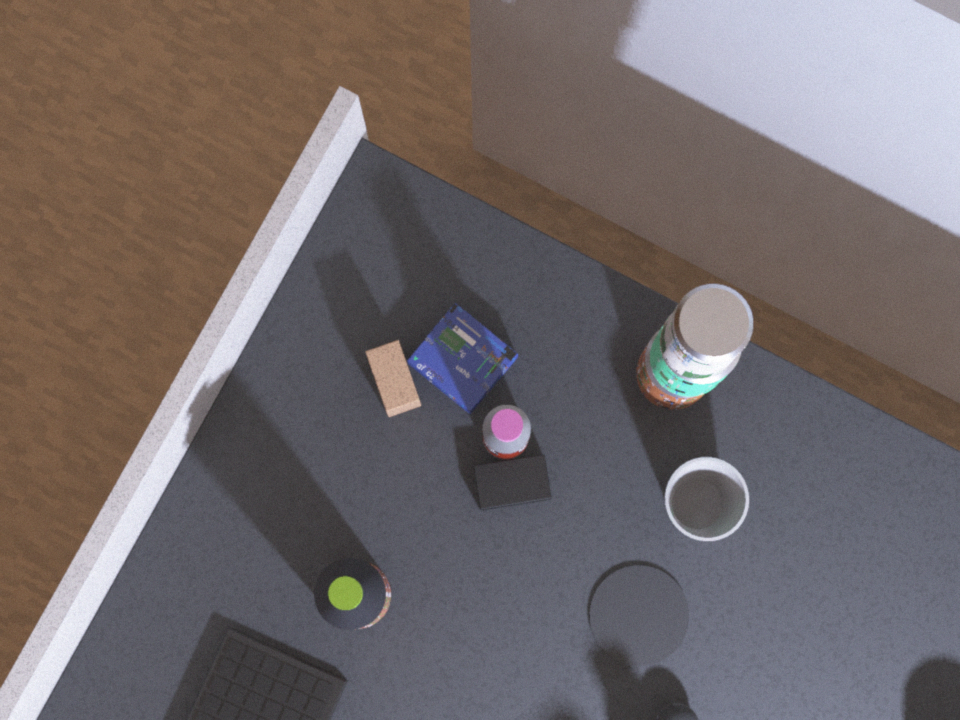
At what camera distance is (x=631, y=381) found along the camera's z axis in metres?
1.865

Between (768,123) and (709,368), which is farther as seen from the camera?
(768,123)

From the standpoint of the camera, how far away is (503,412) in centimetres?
173.8

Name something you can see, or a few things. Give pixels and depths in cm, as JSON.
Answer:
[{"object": "bottle", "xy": [506, 432], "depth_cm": 173.5}, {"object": "can", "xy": [706, 331], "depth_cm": 152.6}]

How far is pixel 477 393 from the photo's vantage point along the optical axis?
6.027ft

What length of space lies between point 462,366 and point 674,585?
30.4 cm

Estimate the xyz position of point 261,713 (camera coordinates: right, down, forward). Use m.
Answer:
(-0.215, 0.347, 1.808)

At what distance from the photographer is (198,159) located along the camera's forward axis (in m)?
2.859

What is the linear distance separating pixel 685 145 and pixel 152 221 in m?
0.955

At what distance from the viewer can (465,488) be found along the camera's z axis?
1.851m

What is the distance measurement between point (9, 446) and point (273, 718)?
114.1cm

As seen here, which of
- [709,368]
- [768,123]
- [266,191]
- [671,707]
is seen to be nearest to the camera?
[709,368]

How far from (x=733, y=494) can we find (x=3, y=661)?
1.393m

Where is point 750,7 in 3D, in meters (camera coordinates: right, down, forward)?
(0.256, -0.334, 1.744)

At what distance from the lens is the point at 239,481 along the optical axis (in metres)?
1.852

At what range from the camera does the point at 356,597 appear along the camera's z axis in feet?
5.432

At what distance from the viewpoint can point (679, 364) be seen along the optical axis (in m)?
1.599

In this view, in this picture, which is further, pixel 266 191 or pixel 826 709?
pixel 266 191
